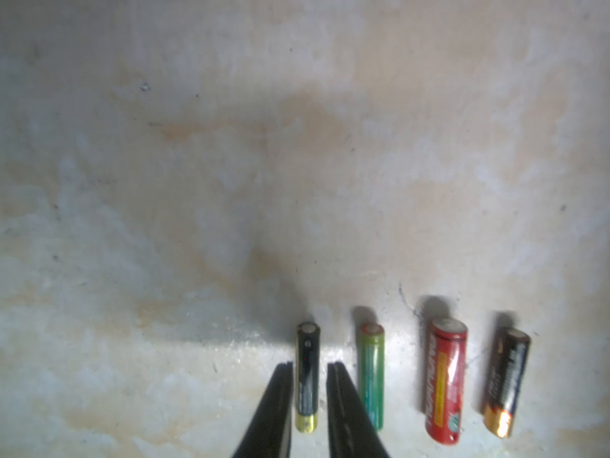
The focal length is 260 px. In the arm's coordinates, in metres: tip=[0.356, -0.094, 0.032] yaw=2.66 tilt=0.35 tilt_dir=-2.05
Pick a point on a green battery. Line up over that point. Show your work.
Green battery: at (372, 342)
Spot straight below the gripper: (316, 359)
Offset right in the image ≈ 0.023 m
Offset up in the image ≈ 0.008 m
Image right, in the arm's axes = (cos(yaw), sin(yaw)) = (cos(2.66), sin(2.66)) = (-0.886, 0.463)
Image up, in the arm's axes = (-sin(yaw), cos(yaw)) = (-0.463, -0.886)
Move = offset right × image right + offset up × image up = 0.023 × (-0.886, 0.463) + 0.008 × (-0.463, -0.886) = (-0.024, 0.004) m
New position = tip + move = (0.356, -0.094) + (-0.024, 0.004) = (0.332, -0.090) m
Length of the move = √((-0.024)² + 0.004²) = 0.024 m
Lined up to begin with (within 0.02 m)? 0.024 ≥ 0.02, so no
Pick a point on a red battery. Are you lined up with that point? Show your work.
Red battery: at (448, 331)
Spot straight below the gripper: (316, 359)
Offset right in the image ≈ 0.052 m
Offset up in the image ≈ 0.013 m
Image right, in the arm's axes = (cos(yaw), sin(yaw)) = (cos(2.66), sin(2.66)) = (-0.886, 0.463)
Image up, in the arm's axes = (-sin(yaw), cos(yaw)) = (-0.463, -0.886)
Move = offset right × image right + offset up × image up = 0.052 × (-0.886, 0.463) + 0.013 × (-0.463, -0.886) = (-0.052, 0.013) m
New position = tip + move = (0.356, -0.094) + (-0.052, 0.013) = (0.304, -0.081) m
Length of the move = √((-0.052)² + 0.013²) = 0.054 m
Lined up (within 0.02 m)? 0.054 ≥ 0.02, so no
